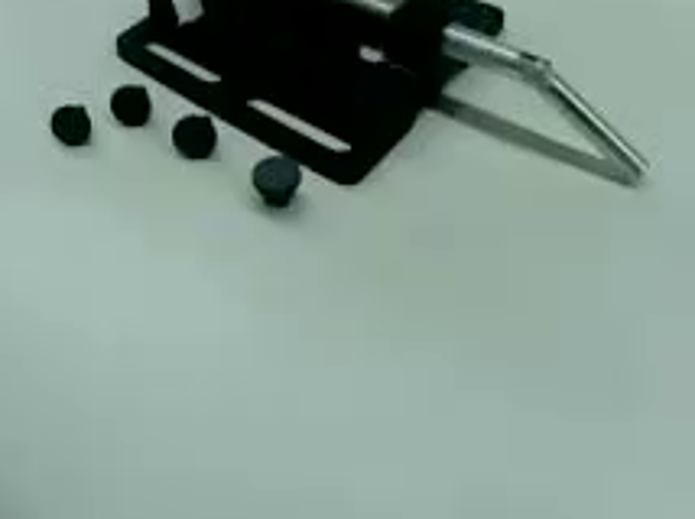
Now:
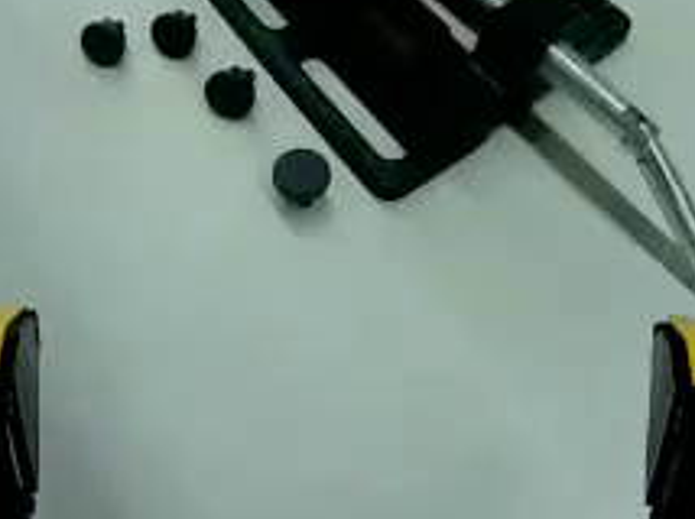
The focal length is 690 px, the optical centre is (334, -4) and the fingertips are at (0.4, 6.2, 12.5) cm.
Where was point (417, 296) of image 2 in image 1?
[398, 246]
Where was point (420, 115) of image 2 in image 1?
[354, 115]
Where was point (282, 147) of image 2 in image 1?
[251, 163]
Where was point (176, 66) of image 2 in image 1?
[139, 130]
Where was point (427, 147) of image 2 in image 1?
[368, 138]
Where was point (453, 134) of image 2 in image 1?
[386, 124]
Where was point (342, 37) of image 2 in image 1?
[269, 77]
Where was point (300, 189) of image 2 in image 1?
[277, 187]
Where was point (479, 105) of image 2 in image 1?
[400, 96]
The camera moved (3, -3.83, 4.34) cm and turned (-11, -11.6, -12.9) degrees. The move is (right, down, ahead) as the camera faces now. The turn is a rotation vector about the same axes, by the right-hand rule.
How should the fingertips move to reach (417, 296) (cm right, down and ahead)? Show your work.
Same point in image 1: (398, 246)
Lens distortion: noticeable, but triangulation still works here
With the camera's turn undone = (398, 246) rotated by (11, 11.6, 12.9) degrees = (493, 133)
Shift in y = 133 - 296 = -163 px
Pixels from centre = 133 - (-4) = 137 px
Depth = (focal length * move down - pixels from centre * move ahead) / shift = (690 * (-3.83) - 137 * 4.34) / (-163) = (-2642.7 - 594.58) / (-163) = -3237.28 / (-163) = 19.9 cm
Right of the camera ≈ 2.6 cm
Down from the camera ≈ 9.3 cm
From the fingertips = (right, down, depth) - fingertips = (2.6, 9.3, 19.9) - (0.4, 6.2, 12.5) = (2.2, 3.1, 7.4) cm
Between the fingers? no
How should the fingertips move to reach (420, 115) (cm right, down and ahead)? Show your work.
Same point in image 1: (354, 115)
Lens distortion: small
With the camera's turn undone = (354, 115) rotated by (11, 11.6, 12.9) degrees = (482, 1)
Shift in y = 1 - 115 = -114 px
Pixels from centre = 1 - (-4) = 5 px
Depth = (focal length * move down - pixels from centre * move ahead) / shift = (690 * (-3.83) - 5 * 4.34) / (-114) = (-2642.7 - 21.7) / (-114) = -2664.4 / (-114) = 23.4 cm
Right of the camera = (x - centre x) * depth / focal length = (420 - 334) * 23.4 / 690 = 2.9 cm
Down from the camera = (y - centre y) * depth / focal length = (115 - (-4)) * 23.4 / 690 = 4.0 cm
From the fingertips = (right, down, depth) - fingertips = (2.9, 4.0, 23.4) - (0.4, 6.2, 12.5) = (2.5, -2.2, 10.9) cm
Between the fingers? no
